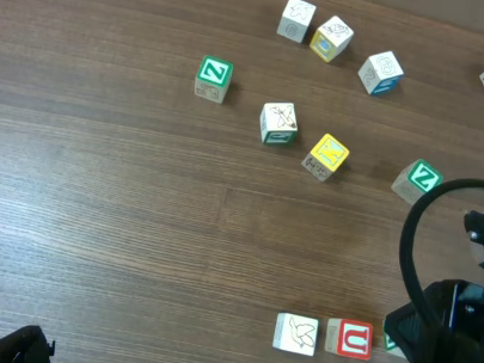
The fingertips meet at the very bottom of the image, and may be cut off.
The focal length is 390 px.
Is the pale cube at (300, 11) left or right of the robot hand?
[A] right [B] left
A
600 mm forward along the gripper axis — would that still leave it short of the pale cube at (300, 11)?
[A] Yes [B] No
B
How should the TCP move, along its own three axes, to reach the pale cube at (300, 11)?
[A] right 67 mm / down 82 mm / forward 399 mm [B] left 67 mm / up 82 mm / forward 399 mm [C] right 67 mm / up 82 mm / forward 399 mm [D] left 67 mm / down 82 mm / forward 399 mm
C
